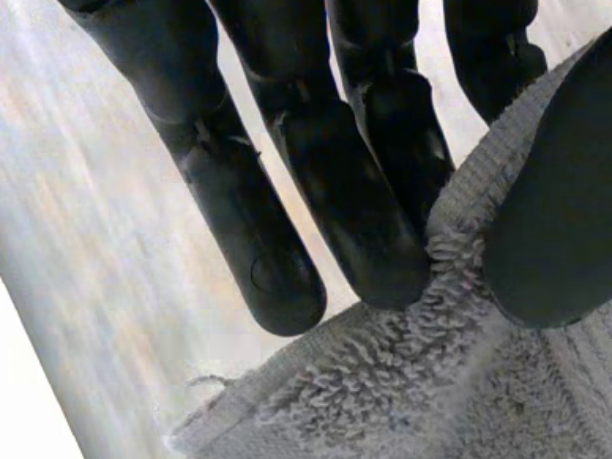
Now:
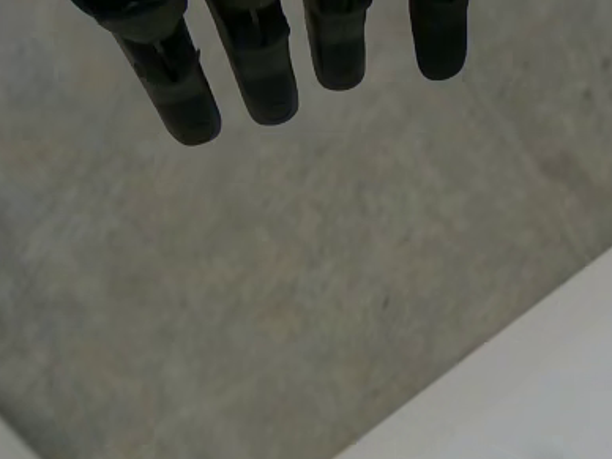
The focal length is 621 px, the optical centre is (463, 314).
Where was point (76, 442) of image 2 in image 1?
out of view
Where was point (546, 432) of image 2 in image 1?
out of view
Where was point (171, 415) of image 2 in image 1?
out of view
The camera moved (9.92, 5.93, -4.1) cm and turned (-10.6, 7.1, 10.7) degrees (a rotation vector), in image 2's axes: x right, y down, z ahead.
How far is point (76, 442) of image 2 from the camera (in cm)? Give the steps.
In image 1: out of view, so can't triangulate
Estimated depth ≈ 60.7 cm
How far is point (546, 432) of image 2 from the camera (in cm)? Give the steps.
In image 1: out of view, so can't triangulate
Estimated depth ≈ 40.8 cm
